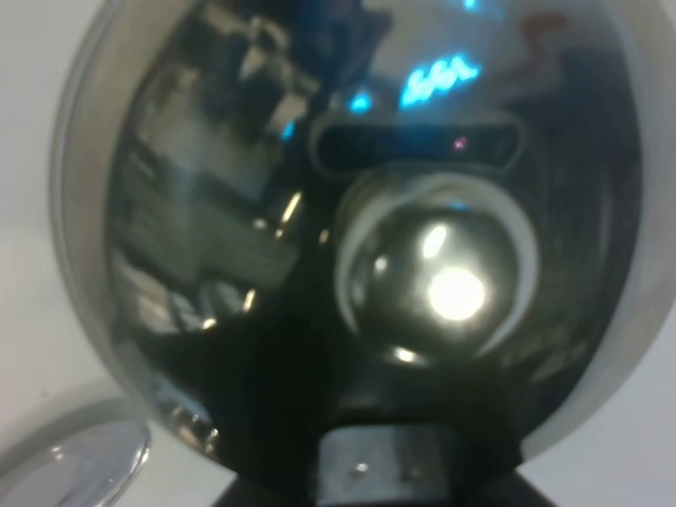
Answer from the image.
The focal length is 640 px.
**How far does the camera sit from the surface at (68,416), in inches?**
10 in

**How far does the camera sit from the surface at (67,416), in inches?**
10 in

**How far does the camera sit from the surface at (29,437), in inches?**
9 in

